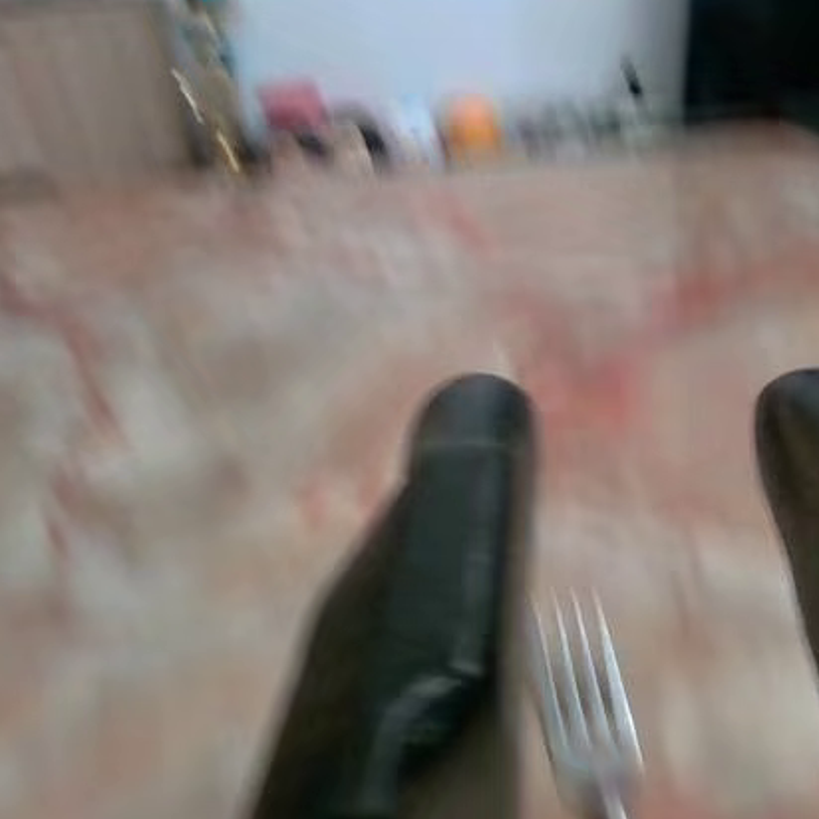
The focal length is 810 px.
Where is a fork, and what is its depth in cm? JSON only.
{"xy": [583, 720], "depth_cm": 22.7}
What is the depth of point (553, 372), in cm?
42.8
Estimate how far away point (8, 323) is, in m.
0.520
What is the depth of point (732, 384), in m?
0.408
